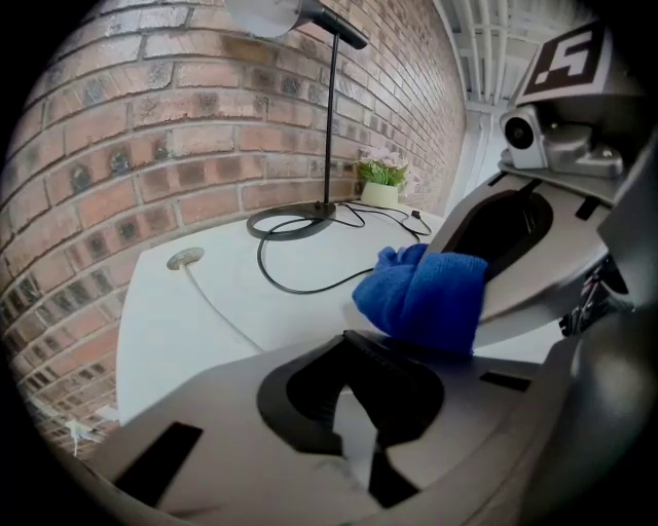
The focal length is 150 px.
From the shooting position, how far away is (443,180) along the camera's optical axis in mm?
1652

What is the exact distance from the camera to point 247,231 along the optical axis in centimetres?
25.0

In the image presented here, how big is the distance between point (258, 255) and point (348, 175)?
422 millimetres

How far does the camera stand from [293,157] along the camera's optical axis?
0.315 m

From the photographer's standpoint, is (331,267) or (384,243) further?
(384,243)

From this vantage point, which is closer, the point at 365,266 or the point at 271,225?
the point at 365,266

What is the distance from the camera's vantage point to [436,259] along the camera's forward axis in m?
0.067

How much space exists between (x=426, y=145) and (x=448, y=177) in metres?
1.548

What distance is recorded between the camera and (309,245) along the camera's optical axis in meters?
0.233

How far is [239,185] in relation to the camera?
0.845ft

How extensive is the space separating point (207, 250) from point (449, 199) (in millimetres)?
3622

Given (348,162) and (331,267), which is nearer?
(331,267)

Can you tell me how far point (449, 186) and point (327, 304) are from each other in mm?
3082

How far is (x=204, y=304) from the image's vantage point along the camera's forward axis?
0.116m

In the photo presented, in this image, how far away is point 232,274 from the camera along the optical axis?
0.512 ft

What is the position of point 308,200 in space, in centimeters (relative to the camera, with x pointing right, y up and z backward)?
(-9.0, 15.4, -40.7)

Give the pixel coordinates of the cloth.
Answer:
(427,293)

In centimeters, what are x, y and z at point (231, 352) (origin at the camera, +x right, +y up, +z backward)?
(-8.0, -7.1, -8.8)
